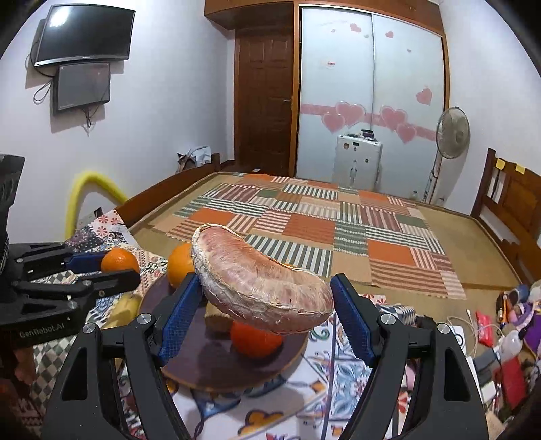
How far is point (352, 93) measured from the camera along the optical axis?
154.3 cm

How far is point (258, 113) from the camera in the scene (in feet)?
8.07

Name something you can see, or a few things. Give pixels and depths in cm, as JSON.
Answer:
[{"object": "peeled pomelo segment", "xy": [262, 291], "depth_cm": 9.6}]

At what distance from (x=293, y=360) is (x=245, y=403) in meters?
0.06

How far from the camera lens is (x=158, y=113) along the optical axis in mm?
1431

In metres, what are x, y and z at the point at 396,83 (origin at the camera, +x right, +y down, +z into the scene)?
(1.228, -1.316, 1.322)

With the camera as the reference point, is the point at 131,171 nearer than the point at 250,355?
No

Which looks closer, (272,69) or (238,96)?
(272,69)

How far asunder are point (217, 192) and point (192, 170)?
232 mm

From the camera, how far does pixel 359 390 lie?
0.461 feet

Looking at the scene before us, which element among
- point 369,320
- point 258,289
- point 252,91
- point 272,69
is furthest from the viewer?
point 252,91

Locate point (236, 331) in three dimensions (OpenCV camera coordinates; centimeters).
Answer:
(-2.4, 9.4, 16.6)

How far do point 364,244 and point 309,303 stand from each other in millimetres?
673

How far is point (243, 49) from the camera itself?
205.8 cm

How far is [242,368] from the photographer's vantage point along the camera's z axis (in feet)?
0.53

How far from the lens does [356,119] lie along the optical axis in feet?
5.43

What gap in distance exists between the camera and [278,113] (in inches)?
93.54

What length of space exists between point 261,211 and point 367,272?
0.50 meters
